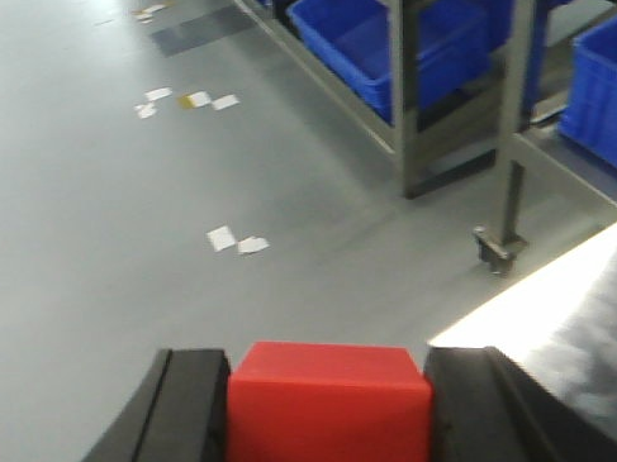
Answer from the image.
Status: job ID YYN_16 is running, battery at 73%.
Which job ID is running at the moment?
The job ID running is YYN_16.
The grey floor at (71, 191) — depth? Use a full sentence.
The distance between the lens and the grey floor at (71, 191) is 156 centimeters.
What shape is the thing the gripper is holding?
It looks like a block with a flat top and rounded corners.
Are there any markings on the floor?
Yes, there are small pale patches scattered in little groups on the floor.
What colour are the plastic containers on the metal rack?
They are blue.
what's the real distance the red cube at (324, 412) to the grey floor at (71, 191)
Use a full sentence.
The Euclidean distance from the red cube at (324, 412) to the grey floor at (71, 191) measures 158 centimeters.
